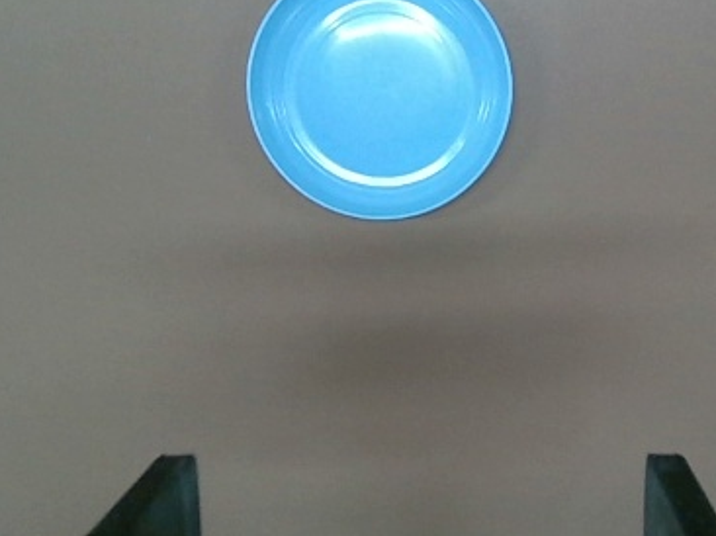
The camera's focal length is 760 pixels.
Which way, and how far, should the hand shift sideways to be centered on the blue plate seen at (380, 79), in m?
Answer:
0.060m left.
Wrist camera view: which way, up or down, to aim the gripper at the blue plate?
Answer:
Up.
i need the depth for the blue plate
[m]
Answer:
0.583m.
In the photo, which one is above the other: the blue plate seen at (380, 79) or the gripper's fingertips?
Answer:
The blue plate seen at (380, 79).
